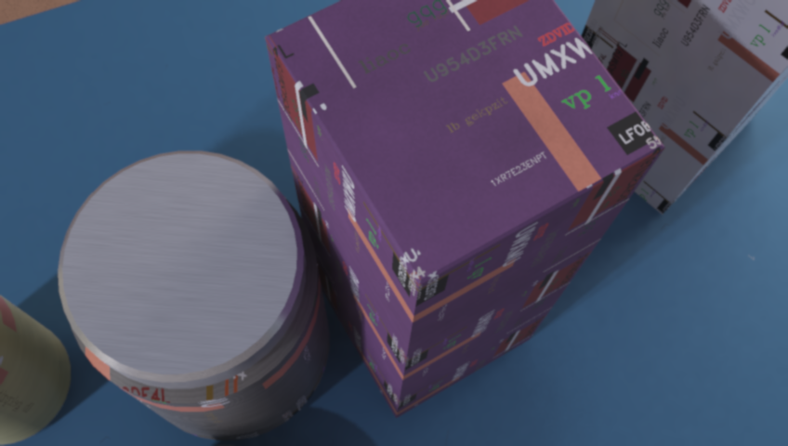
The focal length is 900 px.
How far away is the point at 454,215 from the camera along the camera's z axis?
20.6 cm

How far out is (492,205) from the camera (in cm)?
20.7

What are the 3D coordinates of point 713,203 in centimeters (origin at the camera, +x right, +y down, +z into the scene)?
(15.1, -0.9, 42.5)

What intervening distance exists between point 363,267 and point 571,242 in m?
0.059

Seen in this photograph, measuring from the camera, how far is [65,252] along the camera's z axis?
0.930 feet

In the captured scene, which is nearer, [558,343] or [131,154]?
[558,343]

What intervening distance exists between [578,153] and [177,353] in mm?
137

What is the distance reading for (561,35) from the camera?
0.224m

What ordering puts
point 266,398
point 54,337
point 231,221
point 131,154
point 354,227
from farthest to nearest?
1. point 131,154
2. point 54,337
3. point 266,398
4. point 231,221
5. point 354,227

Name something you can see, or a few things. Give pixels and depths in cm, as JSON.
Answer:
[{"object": "box", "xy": [451, 174], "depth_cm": 21.0}]

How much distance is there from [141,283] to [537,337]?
0.619 ft

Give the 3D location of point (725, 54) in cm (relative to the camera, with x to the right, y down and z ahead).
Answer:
(11.5, -5.9, 31.3)

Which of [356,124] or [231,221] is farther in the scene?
[231,221]

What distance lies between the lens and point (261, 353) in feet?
0.922

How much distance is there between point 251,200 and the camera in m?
0.291

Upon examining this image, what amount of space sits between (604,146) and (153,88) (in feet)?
0.937

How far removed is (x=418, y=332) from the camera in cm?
24.7

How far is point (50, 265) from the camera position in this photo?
406mm
